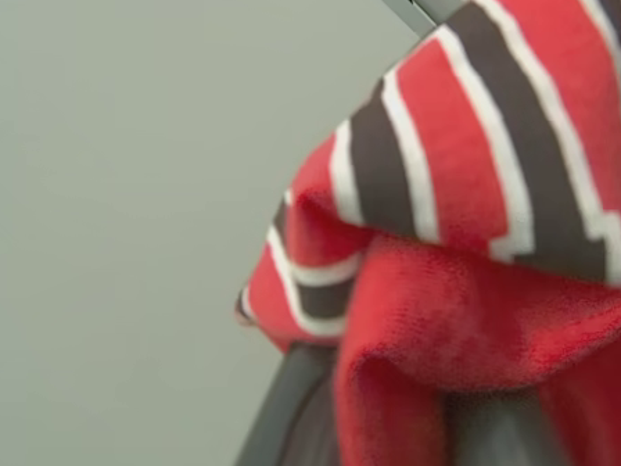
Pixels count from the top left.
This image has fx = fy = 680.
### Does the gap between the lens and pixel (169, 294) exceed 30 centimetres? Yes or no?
yes

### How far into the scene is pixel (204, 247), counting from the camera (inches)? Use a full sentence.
Looking through the camera, pixel (204, 247) is about 20.8 inches away.

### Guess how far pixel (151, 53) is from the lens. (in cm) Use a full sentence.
Pixel (151, 53) appears at a camera distance of 50.3 centimetres.

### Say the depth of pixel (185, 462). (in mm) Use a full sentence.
The z-distance from the camera to pixel (185, 462) is 516 millimetres.

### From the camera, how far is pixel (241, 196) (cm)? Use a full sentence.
Pixel (241, 196) has a depth from the camera of 53.7 centimetres.

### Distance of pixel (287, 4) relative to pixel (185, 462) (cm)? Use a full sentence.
Pixel (185, 462) and pixel (287, 4) sit about 36.5 centimetres from each other.

